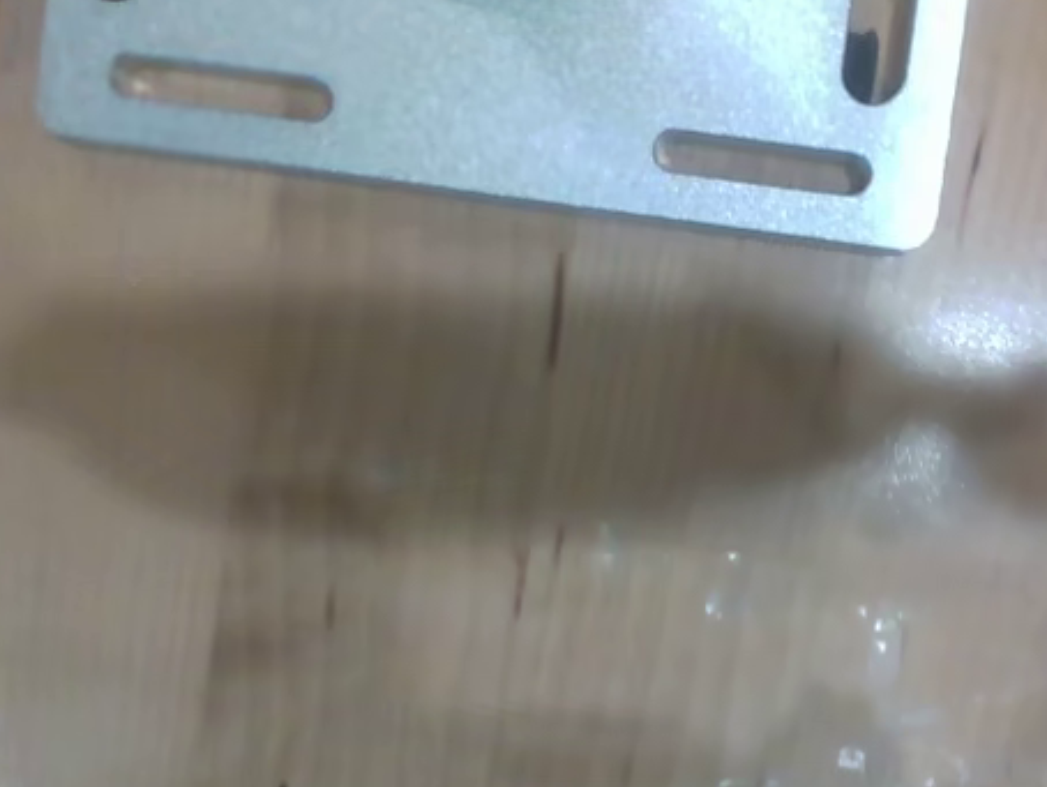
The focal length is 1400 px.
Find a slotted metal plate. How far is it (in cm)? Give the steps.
Location: (517, 118)
Endpoints: (40, 106), (951, 106)
Apparent size = 951 - 40 = 911 px
Actual size: about 12.9 cm
Distance from the camera = focal length * actual size / apparent size = 1400 * 12.9 / 911 = 19.8 cm
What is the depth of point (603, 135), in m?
0.201
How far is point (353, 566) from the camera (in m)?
0.211
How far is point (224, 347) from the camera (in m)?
0.207
